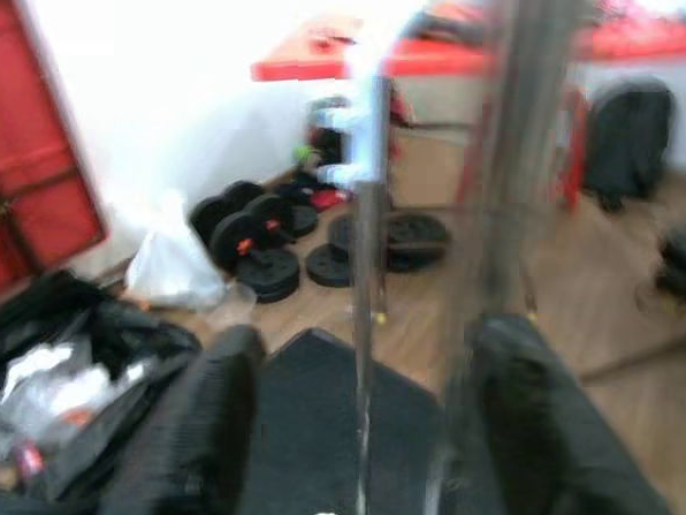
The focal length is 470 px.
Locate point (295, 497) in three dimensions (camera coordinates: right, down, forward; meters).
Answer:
(-0.086, 0.430, 0.834)

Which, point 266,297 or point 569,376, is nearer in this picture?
point 569,376

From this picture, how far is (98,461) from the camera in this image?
29.04 inches

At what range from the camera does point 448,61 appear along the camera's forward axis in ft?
2.604

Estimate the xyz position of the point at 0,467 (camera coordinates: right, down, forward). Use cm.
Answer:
(-56.3, 34.4, 76.1)

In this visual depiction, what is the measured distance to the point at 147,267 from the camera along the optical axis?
3.961ft

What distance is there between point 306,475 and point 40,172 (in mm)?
886

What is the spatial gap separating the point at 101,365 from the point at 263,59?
0.641 m

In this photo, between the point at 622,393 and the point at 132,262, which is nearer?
the point at 622,393

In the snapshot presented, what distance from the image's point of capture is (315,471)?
87.2cm

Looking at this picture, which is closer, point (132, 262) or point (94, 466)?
point (94, 466)

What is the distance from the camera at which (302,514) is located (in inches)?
31.85

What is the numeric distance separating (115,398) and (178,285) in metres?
0.459

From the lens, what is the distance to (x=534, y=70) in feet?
0.360

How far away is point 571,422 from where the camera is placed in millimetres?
69

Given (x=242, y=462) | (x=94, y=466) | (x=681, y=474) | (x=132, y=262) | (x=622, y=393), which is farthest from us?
(x=132, y=262)

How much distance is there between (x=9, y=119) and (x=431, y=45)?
0.887m

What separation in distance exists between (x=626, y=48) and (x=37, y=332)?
3.871ft

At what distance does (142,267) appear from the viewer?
3.953 ft

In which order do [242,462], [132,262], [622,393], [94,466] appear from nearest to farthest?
[242,462], [94,466], [622,393], [132,262]

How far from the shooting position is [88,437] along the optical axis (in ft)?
2.421

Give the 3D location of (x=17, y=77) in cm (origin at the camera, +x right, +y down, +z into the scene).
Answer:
(-68.6, -37.9, 97.5)

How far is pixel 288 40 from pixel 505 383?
987 millimetres
